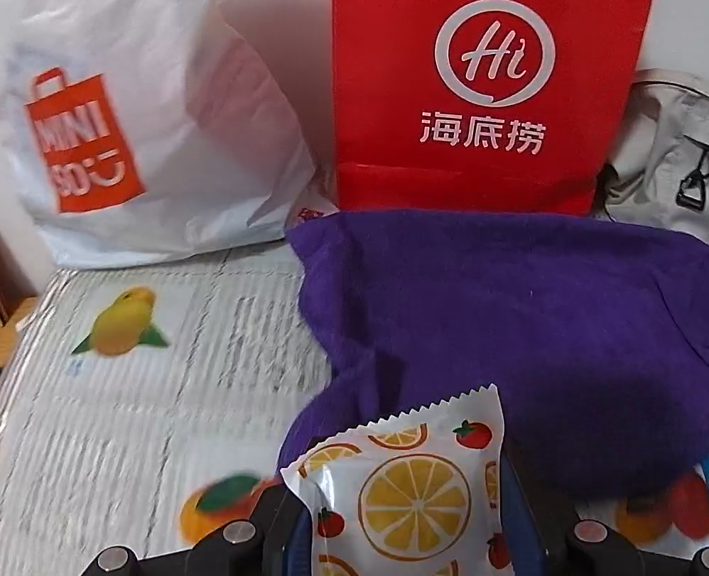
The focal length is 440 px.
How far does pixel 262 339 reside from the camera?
28.5 centimetres

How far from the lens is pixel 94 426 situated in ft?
0.779

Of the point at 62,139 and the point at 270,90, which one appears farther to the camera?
the point at 270,90

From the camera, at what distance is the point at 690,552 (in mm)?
166

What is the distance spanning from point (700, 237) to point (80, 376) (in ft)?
1.785

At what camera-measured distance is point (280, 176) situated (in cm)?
32.3

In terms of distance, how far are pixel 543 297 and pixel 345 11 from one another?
252 millimetres

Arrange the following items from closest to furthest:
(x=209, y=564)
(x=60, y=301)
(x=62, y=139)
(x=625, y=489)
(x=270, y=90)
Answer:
(x=209, y=564) < (x=625, y=489) < (x=62, y=139) < (x=270, y=90) < (x=60, y=301)

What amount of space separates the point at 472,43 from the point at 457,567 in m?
0.298

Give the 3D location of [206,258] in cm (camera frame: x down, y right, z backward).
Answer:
(-2.6, -12.1, -34.2)

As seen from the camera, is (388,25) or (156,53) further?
(388,25)

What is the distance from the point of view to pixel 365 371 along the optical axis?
0.225 metres

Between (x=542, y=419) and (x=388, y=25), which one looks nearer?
(x=542, y=419)

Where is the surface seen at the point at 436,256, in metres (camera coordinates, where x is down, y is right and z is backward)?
(-0.023, 0.060, -0.318)

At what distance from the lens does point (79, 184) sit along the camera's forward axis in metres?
0.247

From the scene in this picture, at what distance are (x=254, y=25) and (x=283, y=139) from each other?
0.146 m

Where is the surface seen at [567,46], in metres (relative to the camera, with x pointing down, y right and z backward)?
(-0.177, 0.142, -0.249)

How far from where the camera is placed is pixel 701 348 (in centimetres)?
26.2

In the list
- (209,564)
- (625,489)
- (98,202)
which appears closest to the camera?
(209,564)

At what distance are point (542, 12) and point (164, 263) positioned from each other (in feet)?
1.115

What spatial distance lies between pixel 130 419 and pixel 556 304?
30.7cm

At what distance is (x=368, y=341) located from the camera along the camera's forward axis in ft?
0.872

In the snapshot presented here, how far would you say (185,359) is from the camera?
27.4 cm
